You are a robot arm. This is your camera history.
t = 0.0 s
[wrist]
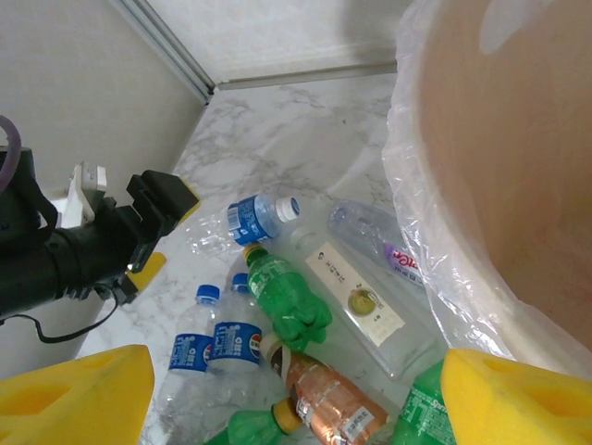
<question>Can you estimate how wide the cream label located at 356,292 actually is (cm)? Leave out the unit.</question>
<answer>3.2</answer>
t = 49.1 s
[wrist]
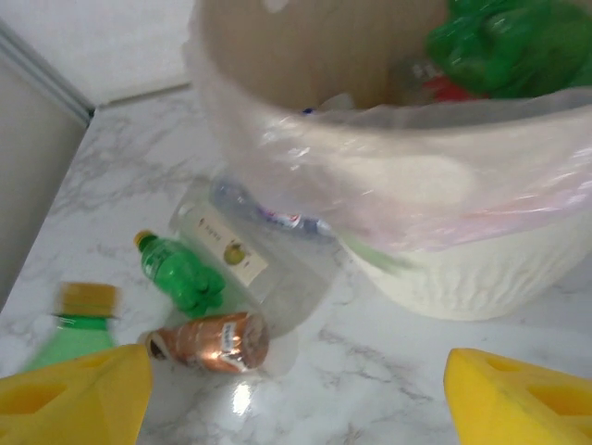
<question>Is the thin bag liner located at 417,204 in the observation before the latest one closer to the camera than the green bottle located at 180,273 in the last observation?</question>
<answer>yes</answer>
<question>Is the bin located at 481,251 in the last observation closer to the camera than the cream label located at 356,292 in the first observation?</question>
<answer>yes</answer>
